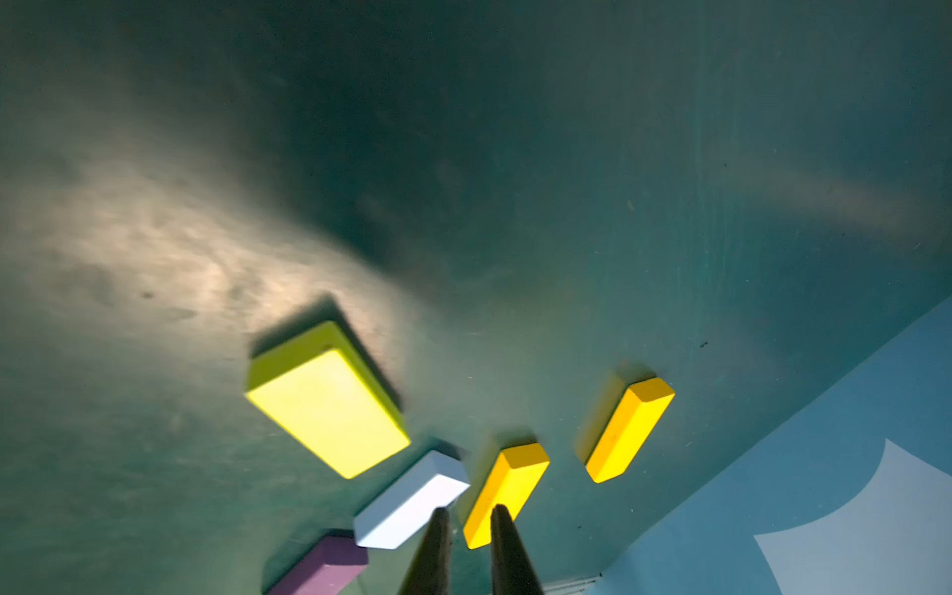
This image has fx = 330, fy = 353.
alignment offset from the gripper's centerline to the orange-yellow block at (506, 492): Right by 0.9 inches; down by 3.9 inches
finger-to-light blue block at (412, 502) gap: 3.6 inches
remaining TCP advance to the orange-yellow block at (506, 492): 3.0 inches
